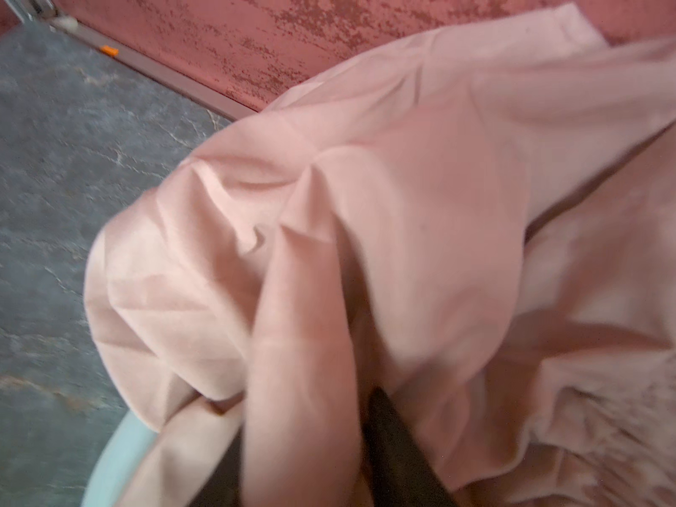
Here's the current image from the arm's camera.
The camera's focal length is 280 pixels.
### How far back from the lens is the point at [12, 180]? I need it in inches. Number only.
9.5

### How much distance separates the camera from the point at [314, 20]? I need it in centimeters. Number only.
18.9

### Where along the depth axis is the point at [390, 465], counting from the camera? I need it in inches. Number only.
2.7

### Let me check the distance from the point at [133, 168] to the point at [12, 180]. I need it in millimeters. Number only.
111

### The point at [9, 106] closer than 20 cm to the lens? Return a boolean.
False

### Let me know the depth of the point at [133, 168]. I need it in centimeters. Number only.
25.6

